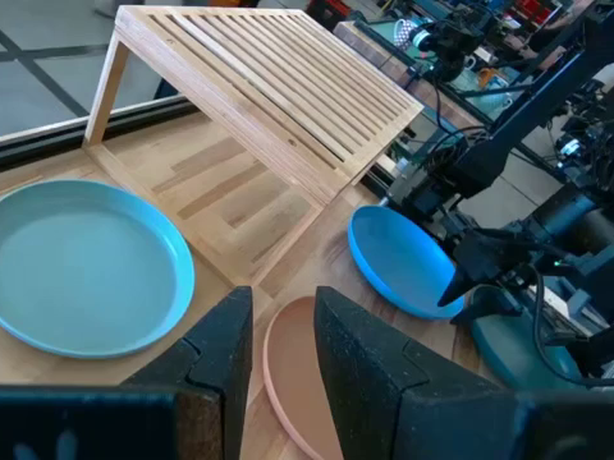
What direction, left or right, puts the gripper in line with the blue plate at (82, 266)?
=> left
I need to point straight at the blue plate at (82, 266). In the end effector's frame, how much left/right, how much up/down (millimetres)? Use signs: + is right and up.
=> [-163, -99]
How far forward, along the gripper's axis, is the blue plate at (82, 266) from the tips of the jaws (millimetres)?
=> 243
